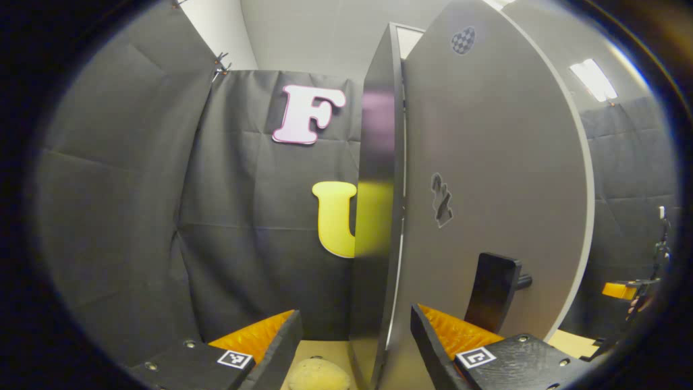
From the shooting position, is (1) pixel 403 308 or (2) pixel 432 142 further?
(1) pixel 403 308

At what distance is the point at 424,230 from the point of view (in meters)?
0.254

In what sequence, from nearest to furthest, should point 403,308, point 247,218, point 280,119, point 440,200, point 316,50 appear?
point 440,200, point 403,308, point 247,218, point 280,119, point 316,50

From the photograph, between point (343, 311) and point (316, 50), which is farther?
point (316, 50)

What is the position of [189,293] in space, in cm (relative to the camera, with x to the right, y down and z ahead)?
(-57.2, 39.4, 54.4)

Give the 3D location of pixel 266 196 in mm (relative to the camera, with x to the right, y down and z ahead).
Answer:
(-296, 5, 761)

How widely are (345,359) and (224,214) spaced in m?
0.805

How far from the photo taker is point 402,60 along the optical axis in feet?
1.104

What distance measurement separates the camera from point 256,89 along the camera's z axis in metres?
0.817

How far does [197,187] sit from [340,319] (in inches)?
32.54

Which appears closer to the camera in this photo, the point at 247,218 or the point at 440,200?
the point at 440,200

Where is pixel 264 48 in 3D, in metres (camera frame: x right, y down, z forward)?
(-0.881, -1.773, 1.652)

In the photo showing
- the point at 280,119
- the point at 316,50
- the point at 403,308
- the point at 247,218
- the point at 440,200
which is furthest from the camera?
the point at 316,50

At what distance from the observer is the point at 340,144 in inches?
34.43

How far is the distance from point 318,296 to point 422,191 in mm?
696

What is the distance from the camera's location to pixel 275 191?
0.775 m

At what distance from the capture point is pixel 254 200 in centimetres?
74.5

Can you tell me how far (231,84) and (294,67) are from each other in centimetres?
169.4

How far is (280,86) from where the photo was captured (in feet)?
2.798

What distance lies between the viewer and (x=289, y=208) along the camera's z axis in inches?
30.69

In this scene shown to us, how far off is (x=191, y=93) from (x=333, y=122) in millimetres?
650

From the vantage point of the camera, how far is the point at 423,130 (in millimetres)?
273

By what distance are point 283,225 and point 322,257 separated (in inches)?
7.86
